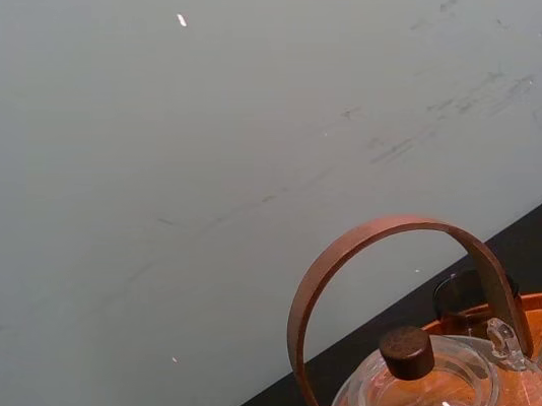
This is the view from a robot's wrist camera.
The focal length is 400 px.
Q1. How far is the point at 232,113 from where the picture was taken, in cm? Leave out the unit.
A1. 37.6

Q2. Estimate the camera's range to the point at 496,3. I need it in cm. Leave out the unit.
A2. 39.3

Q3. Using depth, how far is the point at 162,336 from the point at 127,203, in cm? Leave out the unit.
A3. 13.7

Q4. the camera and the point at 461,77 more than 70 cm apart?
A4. nope

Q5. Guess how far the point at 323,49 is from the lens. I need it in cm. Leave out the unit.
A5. 37.6

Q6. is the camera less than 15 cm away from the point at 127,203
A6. nope

